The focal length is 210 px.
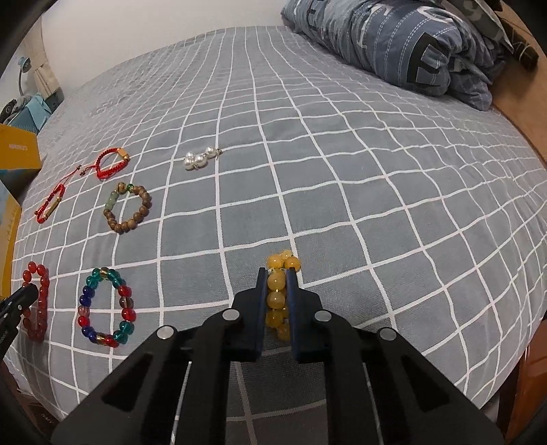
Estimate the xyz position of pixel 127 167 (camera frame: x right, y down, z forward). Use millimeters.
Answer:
(-179, -64, 194)

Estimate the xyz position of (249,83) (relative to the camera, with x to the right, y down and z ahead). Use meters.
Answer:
(-0.056, -0.257, 0.327)

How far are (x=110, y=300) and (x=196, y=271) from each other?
0.269 feet

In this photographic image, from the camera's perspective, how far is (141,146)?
218 mm

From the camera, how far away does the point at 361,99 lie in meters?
0.253

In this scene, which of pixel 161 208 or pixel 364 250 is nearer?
pixel 364 250

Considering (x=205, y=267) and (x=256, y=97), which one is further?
(x=256, y=97)

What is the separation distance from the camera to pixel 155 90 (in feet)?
1.295

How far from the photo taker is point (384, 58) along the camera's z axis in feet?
1.019

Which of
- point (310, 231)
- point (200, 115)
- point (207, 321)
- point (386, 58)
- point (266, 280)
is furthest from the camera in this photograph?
point (386, 58)

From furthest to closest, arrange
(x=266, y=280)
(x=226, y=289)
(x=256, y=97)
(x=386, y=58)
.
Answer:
1. (x=386, y=58)
2. (x=256, y=97)
3. (x=226, y=289)
4. (x=266, y=280)

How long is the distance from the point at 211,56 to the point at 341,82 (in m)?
0.536

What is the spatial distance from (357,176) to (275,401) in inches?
6.97

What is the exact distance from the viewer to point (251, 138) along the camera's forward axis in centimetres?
20.9

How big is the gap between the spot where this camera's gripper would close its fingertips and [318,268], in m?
0.025

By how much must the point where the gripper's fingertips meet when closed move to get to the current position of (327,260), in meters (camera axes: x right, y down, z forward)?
(0.031, -0.012, 0.006)

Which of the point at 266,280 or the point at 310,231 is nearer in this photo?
the point at 266,280

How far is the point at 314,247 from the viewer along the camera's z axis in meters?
0.140

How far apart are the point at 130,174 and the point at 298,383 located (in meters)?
0.246

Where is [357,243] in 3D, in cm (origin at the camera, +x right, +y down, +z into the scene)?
(5.4, 1.5, 14.0)

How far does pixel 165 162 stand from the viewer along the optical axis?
195 mm

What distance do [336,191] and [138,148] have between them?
9.64 inches

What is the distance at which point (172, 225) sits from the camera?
151 mm

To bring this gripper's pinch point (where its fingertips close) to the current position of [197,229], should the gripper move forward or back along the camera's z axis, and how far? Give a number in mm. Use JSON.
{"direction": "forward", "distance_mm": 20}

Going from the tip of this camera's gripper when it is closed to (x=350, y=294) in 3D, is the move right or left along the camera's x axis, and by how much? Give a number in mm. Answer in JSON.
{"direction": "right", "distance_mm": 43}

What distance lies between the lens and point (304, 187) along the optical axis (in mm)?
168

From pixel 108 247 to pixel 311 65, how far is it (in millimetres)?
553
